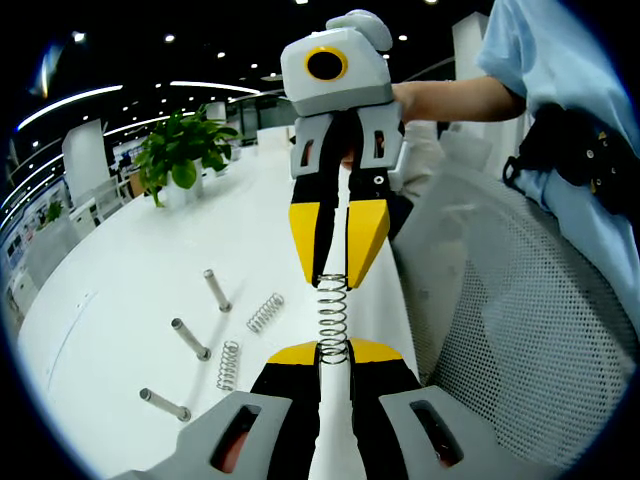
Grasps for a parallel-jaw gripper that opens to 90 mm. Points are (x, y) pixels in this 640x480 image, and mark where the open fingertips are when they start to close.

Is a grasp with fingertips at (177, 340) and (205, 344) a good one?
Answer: Yes

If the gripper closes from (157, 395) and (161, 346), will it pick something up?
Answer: No

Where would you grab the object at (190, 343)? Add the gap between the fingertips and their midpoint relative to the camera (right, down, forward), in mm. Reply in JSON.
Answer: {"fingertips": [[180, 351], [202, 330]], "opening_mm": 35, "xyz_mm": [-135, 96, 160]}

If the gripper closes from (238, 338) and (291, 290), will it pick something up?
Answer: Yes

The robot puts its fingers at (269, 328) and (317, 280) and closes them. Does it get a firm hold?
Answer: No

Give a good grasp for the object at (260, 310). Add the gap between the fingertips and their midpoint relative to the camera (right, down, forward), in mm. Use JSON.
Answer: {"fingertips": [[246, 333], [284, 294]], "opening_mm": 69, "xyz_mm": [-72, 80, 227]}

